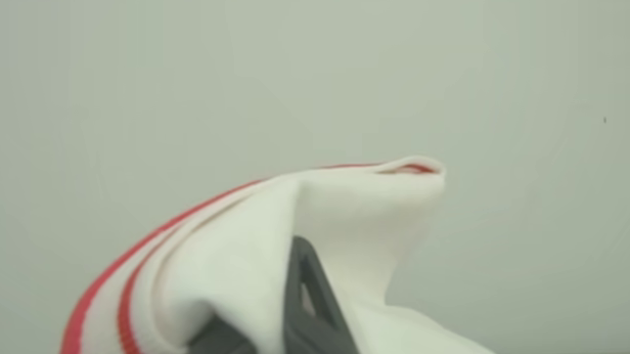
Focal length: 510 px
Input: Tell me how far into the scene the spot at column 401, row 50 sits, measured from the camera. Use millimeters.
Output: 732
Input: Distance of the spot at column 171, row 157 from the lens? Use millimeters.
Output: 747
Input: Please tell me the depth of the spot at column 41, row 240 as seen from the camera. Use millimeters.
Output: 755
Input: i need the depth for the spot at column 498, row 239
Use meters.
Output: 0.772
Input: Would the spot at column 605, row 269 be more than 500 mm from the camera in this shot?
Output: yes
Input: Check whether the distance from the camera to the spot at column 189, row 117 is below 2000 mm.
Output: yes
